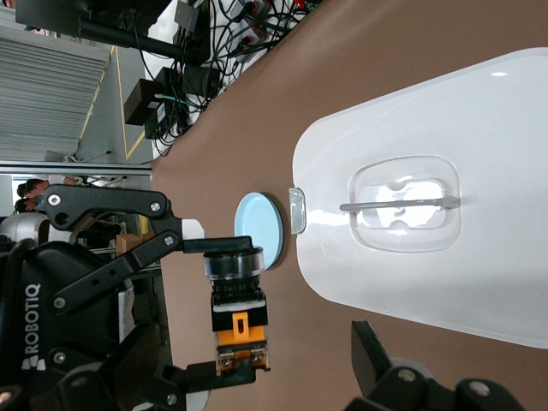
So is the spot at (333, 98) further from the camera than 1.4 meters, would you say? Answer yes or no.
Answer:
No
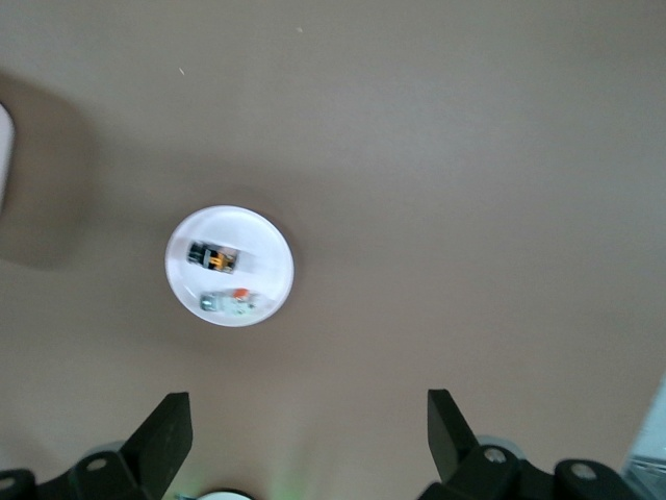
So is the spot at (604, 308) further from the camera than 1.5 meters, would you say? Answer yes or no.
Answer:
No
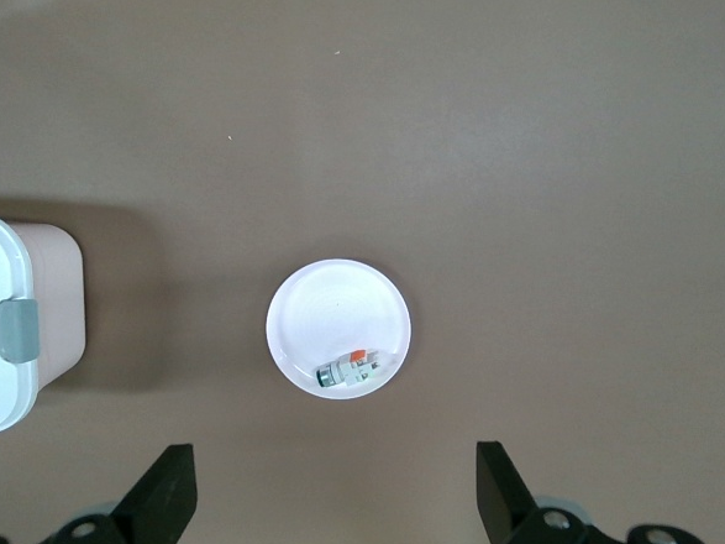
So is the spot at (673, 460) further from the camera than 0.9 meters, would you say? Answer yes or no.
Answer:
No
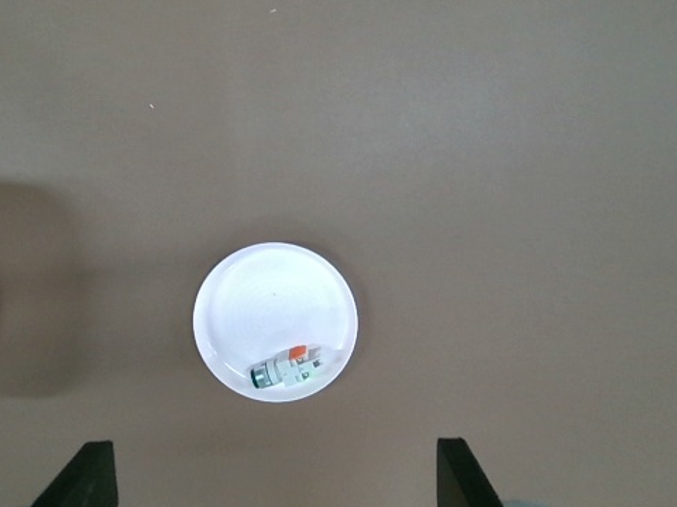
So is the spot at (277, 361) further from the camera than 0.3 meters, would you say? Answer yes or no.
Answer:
Yes
